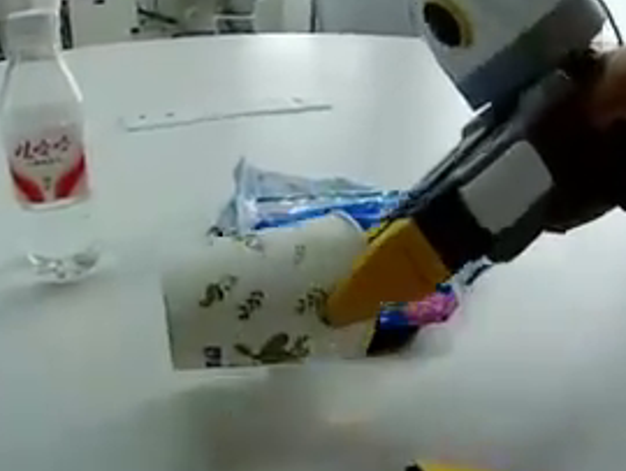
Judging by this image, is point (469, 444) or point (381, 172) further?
point (381, 172)

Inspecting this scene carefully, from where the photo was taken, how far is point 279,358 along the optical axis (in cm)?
19.5

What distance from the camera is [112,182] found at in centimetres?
42.3

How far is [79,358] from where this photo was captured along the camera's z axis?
24.3 cm

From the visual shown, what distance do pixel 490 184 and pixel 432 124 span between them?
0.56 metres

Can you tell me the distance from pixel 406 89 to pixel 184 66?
0.41m

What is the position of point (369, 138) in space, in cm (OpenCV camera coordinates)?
(7.4, -11.9, 59.8)

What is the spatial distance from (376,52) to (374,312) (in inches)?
42.55

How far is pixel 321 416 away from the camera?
0.789 ft

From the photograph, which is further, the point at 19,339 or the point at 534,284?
the point at 534,284

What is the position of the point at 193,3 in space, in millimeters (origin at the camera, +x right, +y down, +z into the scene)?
(-809, -1776, 3360)

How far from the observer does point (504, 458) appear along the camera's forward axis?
23.2cm

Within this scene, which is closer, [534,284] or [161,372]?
[161,372]

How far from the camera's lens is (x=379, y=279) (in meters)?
0.17

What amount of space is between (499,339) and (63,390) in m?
0.27

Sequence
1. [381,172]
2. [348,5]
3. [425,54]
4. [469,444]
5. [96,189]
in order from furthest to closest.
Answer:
[348,5] → [425,54] → [381,172] → [96,189] → [469,444]

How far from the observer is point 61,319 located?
267 millimetres

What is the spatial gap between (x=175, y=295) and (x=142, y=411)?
0.09m

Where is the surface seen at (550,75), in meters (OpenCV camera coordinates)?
(0.097, -0.061, 0.169)

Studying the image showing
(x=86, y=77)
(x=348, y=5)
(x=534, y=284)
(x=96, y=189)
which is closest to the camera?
(x=534, y=284)

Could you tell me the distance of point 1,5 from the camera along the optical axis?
6.805 feet

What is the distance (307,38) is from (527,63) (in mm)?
1122

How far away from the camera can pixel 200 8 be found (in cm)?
337.6
